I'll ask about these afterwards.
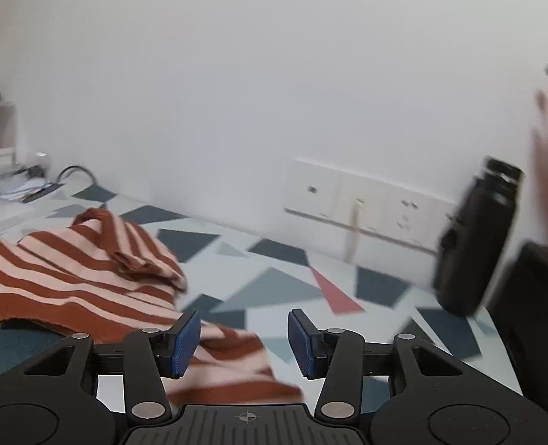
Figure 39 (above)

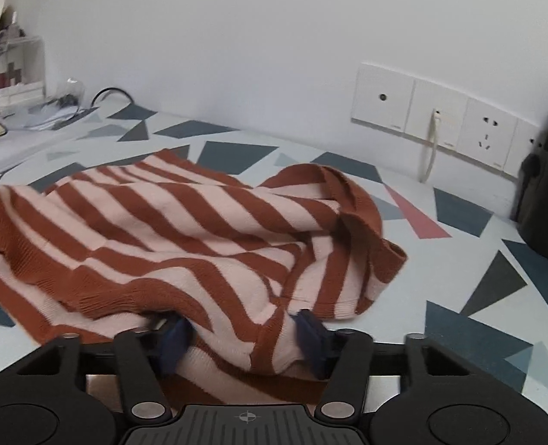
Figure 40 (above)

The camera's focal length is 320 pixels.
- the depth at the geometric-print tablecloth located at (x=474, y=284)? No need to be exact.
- 10 inches
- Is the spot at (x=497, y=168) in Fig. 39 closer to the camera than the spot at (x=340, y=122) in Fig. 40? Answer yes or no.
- yes
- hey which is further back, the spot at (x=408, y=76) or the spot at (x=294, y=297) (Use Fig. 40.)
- the spot at (x=408, y=76)
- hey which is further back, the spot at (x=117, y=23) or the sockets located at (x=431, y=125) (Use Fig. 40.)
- the spot at (x=117, y=23)
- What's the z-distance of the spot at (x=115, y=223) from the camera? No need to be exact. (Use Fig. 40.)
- 9 inches
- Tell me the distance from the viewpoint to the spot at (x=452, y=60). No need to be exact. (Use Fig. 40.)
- 15 inches
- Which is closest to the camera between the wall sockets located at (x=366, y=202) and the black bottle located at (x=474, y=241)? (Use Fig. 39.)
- the black bottle
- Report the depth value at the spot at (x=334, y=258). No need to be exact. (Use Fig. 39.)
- 23 inches
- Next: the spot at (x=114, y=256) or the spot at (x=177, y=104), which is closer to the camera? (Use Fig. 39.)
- the spot at (x=114, y=256)
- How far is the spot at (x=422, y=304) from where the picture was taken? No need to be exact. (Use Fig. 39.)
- 18 inches
